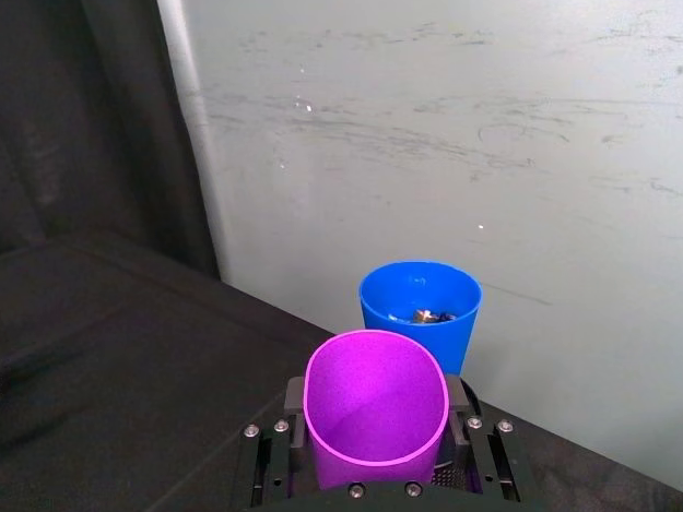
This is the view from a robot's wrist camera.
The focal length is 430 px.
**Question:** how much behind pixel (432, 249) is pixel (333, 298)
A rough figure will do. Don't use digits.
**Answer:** twenty-one centimetres

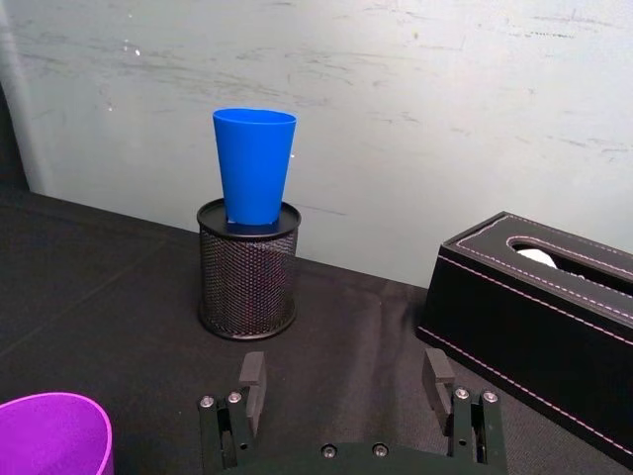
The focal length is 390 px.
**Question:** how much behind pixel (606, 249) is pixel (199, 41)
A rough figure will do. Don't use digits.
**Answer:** thirty-two centimetres

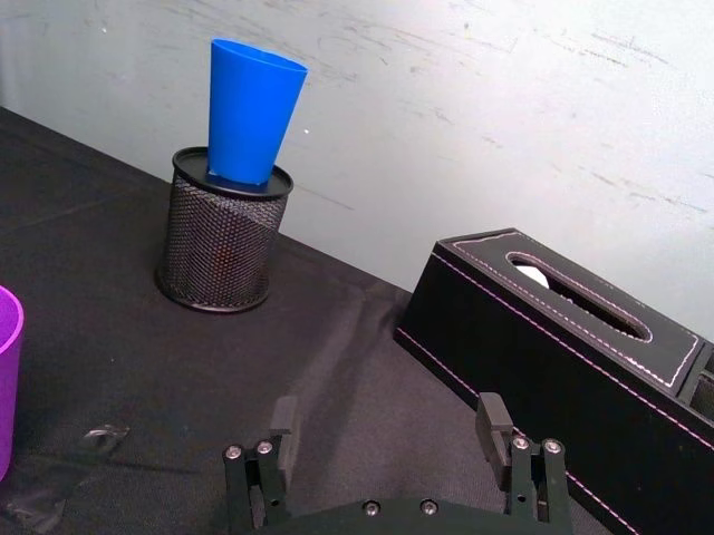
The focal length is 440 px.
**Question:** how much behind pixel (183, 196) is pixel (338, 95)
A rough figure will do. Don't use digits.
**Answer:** thirty-five centimetres

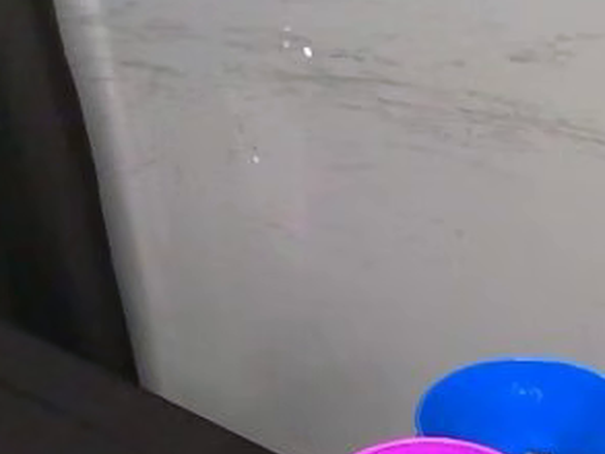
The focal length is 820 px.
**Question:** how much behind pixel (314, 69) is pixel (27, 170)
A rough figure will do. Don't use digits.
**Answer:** sixteen centimetres

